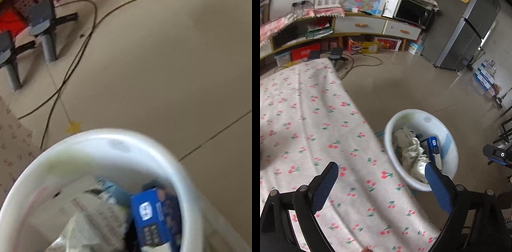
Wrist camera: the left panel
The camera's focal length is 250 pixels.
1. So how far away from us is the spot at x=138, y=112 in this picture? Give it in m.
About 0.567 meters.
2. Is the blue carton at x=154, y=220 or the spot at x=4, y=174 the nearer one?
The blue carton at x=154, y=220.
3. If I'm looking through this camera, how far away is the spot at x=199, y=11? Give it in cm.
About 65.1 centimeters.
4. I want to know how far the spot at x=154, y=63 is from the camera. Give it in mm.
About 620 millimeters.
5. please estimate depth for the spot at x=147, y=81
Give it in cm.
About 60.1 centimeters.
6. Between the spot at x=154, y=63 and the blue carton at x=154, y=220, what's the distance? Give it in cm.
About 46.0 centimeters.
